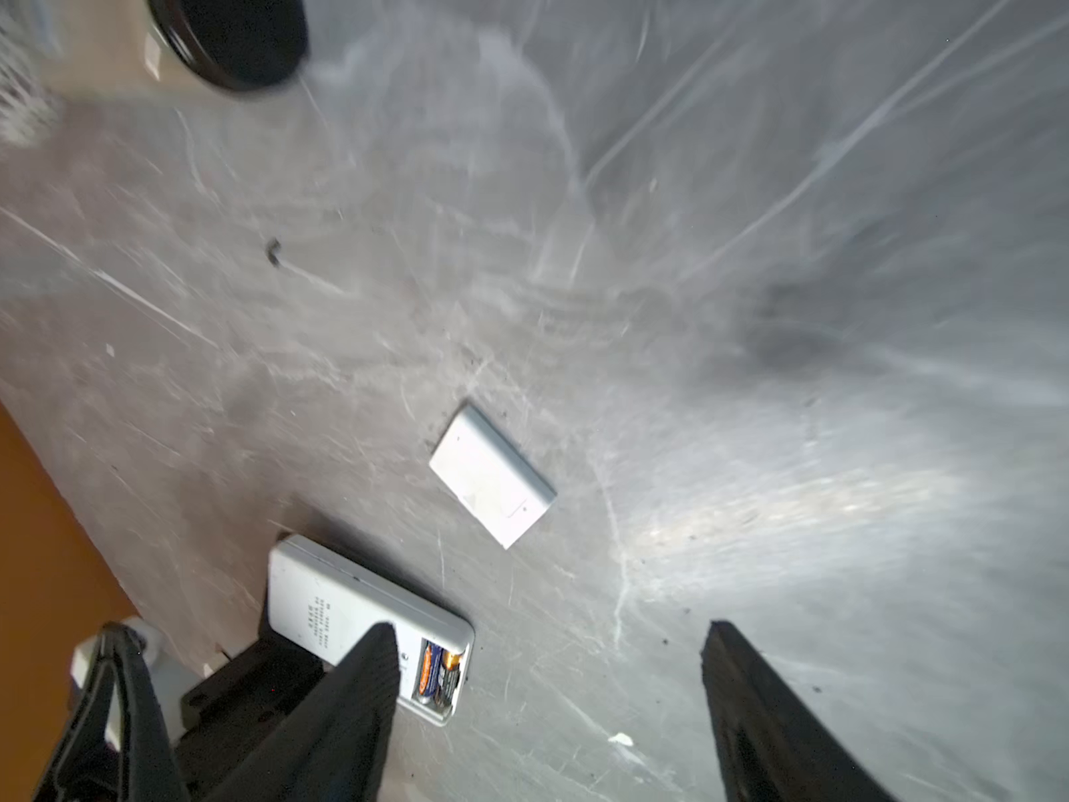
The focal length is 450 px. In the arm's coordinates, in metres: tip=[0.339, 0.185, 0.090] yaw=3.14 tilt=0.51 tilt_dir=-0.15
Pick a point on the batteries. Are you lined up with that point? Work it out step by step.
Batteries: pixel (438, 671)
Going straight down, the gripper lands at: (650, 466)
Gap right in the picture ≈ -0.096 m
Gap up in the picture ≈ -0.137 m
Picture right, in the arm's axes = (cos(yaw), sin(yaw)) = (cos(3.14), sin(3.14)) = (-1.000, 0.002)
Picture up, in the arm's axes = (-sin(yaw), cos(yaw)) = (-0.002, -1.000)
Move = gap right · picture right + gap up · picture up = -0.096 · (-1.000, 0.002) + (-0.137) · (-0.002, -1.000) = (0.096, 0.137) m
Target = tip + move = (0.339, 0.185) + (0.096, 0.137) = (0.435, 0.322) m
Length of the move = √(0.096² + 0.137²) = 0.167 m
Lined up (within 0.02 m)? 0.167 ≥ 0.02, so no
